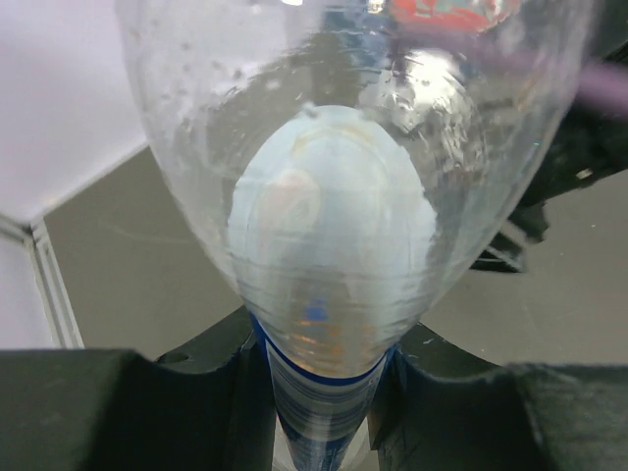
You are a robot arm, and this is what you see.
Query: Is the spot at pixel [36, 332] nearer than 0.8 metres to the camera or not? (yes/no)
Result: Yes
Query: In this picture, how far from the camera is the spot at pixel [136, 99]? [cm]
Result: Estimated at 66.3 centimetres.
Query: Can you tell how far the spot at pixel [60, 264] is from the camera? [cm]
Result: About 62.9 centimetres from the camera.
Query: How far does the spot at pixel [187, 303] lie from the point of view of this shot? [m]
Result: It's roughly 0.545 metres from the lens.
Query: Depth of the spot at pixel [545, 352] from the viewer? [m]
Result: Maybe 0.419 metres.
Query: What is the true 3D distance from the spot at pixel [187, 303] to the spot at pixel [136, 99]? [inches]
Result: I'd say 14.9 inches.
